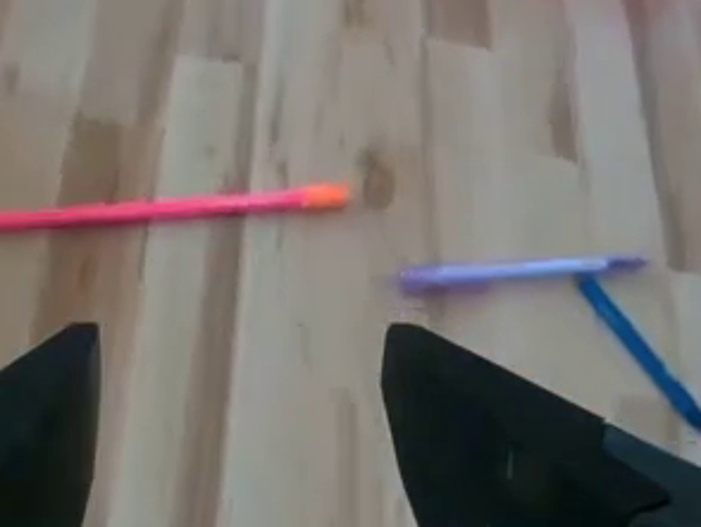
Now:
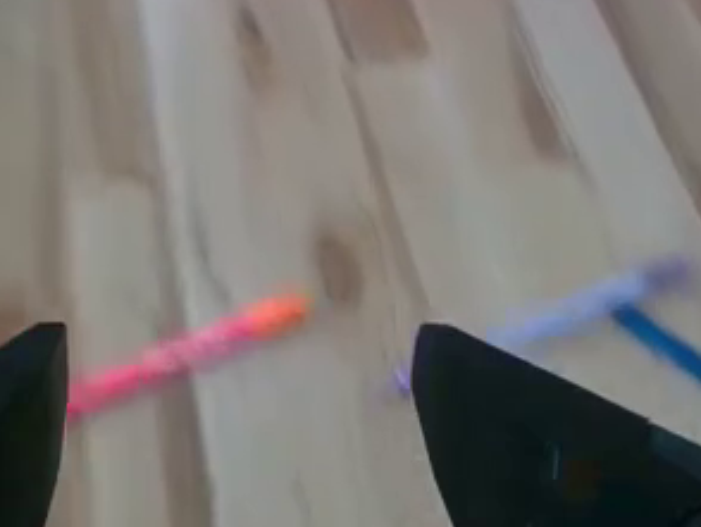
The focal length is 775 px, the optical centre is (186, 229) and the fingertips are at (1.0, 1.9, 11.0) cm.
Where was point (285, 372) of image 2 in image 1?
[317, 247]
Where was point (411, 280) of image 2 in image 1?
[430, 207]
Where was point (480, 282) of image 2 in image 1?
[483, 226]
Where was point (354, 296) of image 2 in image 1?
[384, 205]
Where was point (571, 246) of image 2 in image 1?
[558, 223]
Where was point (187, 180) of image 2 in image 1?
[276, 77]
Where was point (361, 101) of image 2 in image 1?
[428, 63]
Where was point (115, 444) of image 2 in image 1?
[169, 258]
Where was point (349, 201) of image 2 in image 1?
[398, 134]
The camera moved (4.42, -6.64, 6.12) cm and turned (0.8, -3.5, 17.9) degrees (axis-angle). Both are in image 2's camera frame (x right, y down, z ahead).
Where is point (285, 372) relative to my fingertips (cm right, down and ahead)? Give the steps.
In image 1: (317, 247)
Lens distortion: small
Corrected for the turn = (317, 247) rotated by (-0.8, 3.5, -17.9) degrees = (366, 209)
Parallax in y = 209 - 372 = -163 px
Pixels from centre = 209 - 229 = -20 px
Depth = (focal length * move down - pixels from centre * move ahead) / parallax = (775 * (-6.64) - (-20) * 6.12) / (-163) = (-5146 - (-122.4)) / (-163) = -5023.6 / (-163) = 30.8 cm
Right of the camera = (x - centre x) * depth / focal length = (285 - 186) * 30.8 / 775 = 3.9 cm
Down from the camera = (y - centre y) * depth / focal length = (372 - 229) * 30.8 / 775 = 5.7 cm
From the fingertips = (right, down, depth) - fingertips = (3.9, 5.7, 30.8) - (1.0, 1.9, 11.0) = (2.9, 3.8, 19.8) cm
Would closing now pinch that exact spot? no
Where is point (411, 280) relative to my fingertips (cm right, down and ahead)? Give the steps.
In image 1: (430, 207)
Lens distortion: small
Corrected for the turn = (430, 207) rotated by (-0.8, 3.5, -17.9) degrees = (465, 134)
Parallax in y = 134 - 280 = -146 px
Pixels from centre = 134 - 229 = -95 px
Depth = (focal length * move down - pixels from centre * move ahead) / parallax = (775 * (-6.64) - (-95) * 6.12) / (-146) = (-5146 - (-581.4)) / (-146) = -4564.6 / (-146) = 31.3 cm
Right of the camera = (x - centre x) * depth / focal length = (411 - 186) * 31.3 / 775 = 9.1 cm
Down from the camera = (y - centre y) * depth / focal length = (280 - 229) * 31.3 / 775 = 2.1 cm
From the fingertips = (right, down, depth) - fingertips = (9.1, 2.1, 31.3) - (1.0, 1.9, 11.0) = (8.1, 0.2, 20.3) cm
Would closing now pinch that exact spot? no
